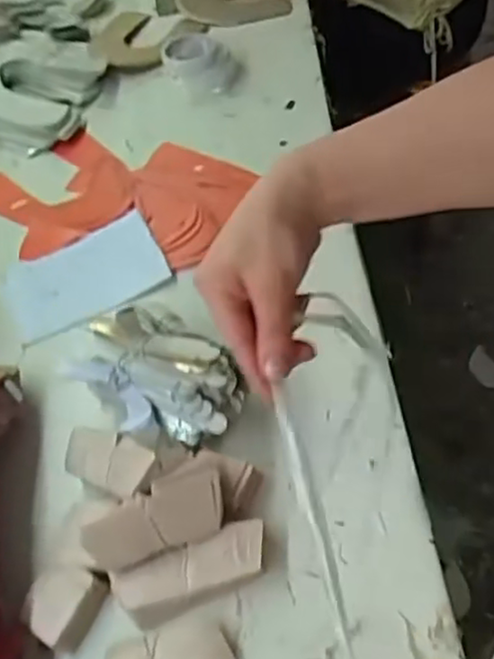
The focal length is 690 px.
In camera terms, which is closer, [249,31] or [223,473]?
[223,473]

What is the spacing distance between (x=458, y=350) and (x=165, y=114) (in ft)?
2.899

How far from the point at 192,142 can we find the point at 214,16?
0.333 metres

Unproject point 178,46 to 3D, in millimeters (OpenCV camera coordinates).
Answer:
(-110, -465, 1233)

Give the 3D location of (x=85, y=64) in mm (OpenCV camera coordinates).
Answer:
(-277, -450, 1283)

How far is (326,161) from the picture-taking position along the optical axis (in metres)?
0.417

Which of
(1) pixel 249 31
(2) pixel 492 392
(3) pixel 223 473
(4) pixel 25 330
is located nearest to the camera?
(3) pixel 223 473

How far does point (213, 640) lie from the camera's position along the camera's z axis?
0.626 m

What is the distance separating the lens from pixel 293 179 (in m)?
0.415

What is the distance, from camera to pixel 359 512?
2.265 feet

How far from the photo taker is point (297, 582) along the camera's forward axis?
65.3cm

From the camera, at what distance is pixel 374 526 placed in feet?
2.222

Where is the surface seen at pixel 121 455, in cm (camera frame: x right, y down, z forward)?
(-13.0, 13.5, 72.2)

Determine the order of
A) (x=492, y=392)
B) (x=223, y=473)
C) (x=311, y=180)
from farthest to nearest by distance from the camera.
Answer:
(x=492, y=392)
(x=223, y=473)
(x=311, y=180)

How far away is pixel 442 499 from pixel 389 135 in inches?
44.86

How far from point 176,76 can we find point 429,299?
0.890 metres

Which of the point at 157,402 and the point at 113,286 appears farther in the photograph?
the point at 113,286

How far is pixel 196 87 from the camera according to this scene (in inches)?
48.74

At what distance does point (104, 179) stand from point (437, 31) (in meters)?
0.812

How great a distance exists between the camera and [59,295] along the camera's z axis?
0.968 m

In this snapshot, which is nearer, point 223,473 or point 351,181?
point 351,181

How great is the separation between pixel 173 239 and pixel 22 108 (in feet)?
1.345

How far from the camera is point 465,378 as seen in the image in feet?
5.259
